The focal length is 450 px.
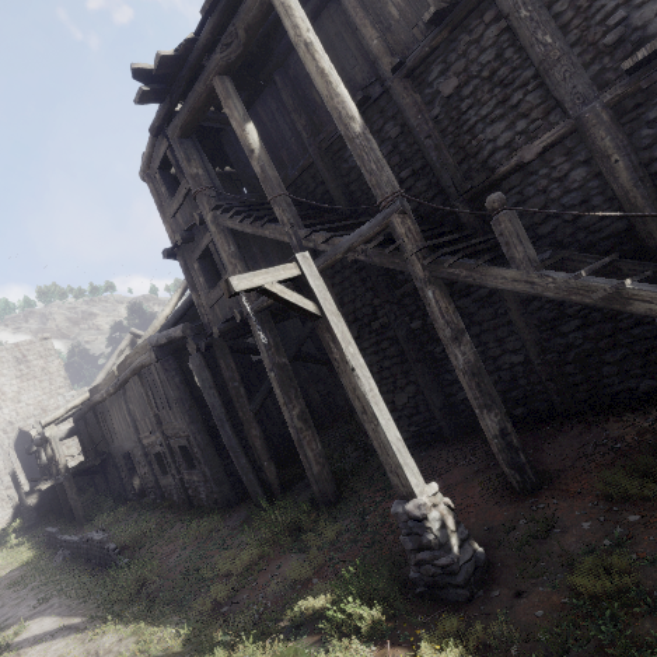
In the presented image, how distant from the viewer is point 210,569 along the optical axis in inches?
377

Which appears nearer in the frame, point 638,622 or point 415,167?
point 638,622

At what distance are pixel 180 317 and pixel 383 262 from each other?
941 cm

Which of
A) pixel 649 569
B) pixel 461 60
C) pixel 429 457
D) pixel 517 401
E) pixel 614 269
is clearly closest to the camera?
pixel 649 569

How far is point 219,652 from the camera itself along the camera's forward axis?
20.5ft

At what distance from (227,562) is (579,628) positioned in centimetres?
711

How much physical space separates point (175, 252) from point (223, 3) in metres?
6.27

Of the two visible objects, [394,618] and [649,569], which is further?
[394,618]

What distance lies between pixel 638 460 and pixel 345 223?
253 inches

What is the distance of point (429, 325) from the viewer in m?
10.3

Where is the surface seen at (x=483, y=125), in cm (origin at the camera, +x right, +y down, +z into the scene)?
(286, -378, 854)

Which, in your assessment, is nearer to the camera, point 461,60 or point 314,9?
point 461,60

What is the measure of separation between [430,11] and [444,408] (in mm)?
7872

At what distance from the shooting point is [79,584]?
12.0 meters

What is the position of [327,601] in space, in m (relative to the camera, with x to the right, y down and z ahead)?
(-0.04, 3.97, 6.52)

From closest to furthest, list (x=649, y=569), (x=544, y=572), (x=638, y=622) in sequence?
(x=638, y=622)
(x=649, y=569)
(x=544, y=572)

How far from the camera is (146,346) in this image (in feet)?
48.4

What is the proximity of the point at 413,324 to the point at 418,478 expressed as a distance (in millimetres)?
4940

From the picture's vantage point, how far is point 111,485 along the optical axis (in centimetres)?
2228

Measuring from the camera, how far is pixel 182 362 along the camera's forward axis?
14.6 meters

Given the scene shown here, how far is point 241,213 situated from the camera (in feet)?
34.8

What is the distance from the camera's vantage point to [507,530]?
21.9ft

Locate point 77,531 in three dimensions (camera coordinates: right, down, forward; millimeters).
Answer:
(-10786, 8704, 18561)
